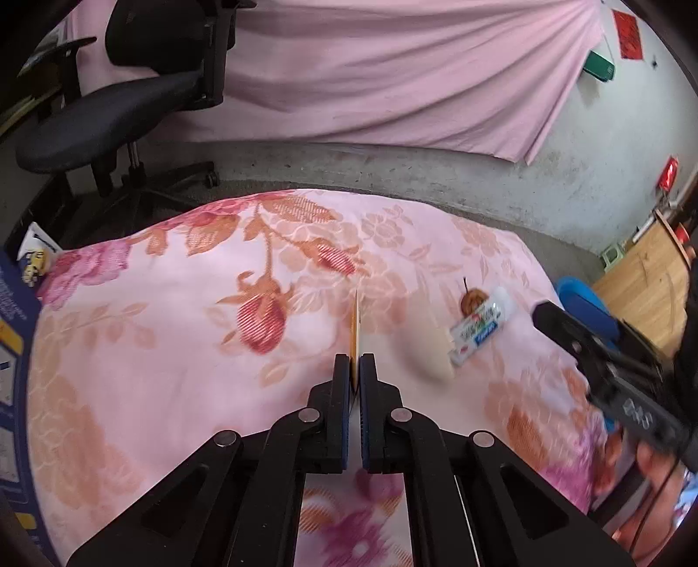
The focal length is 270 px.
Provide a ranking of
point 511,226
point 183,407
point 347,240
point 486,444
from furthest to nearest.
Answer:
point 511,226 → point 347,240 → point 183,407 → point 486,444

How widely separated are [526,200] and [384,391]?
1.579m

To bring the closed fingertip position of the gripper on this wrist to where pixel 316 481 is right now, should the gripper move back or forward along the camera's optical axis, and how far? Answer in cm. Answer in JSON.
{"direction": "back", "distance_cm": 4.9}

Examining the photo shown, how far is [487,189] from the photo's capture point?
113.0cm

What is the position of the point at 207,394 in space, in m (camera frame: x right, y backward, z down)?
(-0.058, -0.091, 0.040)

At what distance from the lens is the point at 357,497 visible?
0.081 metres

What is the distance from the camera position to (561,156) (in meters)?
0.939

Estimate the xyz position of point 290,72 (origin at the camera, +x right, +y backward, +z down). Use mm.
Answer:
(-174, -568, -644)

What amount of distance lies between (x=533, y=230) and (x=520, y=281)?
1.643 m

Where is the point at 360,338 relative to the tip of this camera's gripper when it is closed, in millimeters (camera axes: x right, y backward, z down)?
(5, -7, -12)

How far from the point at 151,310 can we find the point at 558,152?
1.600 m

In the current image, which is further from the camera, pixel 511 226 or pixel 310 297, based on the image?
pixel 511 226

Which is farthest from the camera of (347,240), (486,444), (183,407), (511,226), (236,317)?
(511,226)

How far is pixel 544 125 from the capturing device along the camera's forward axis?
736 mm

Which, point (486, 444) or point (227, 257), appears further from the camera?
point (227, 257)

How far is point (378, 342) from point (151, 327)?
4.56 inches

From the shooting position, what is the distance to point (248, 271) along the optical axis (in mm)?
140

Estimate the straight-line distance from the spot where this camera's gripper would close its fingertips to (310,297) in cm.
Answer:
4.2

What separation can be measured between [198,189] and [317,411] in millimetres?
1036

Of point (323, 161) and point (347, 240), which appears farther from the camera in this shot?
point (323, 161)

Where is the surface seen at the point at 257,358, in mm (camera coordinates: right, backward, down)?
(-41, -112, 29)

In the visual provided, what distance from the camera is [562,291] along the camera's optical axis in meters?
0.316

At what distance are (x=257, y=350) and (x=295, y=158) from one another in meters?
0.963

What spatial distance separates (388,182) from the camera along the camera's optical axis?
1059mm

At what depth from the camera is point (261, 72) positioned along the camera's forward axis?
0.541 meters

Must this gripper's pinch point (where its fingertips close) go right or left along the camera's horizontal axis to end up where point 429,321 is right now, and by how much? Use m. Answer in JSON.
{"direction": "right", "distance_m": 0.048}

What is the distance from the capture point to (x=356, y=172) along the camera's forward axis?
99.7cm
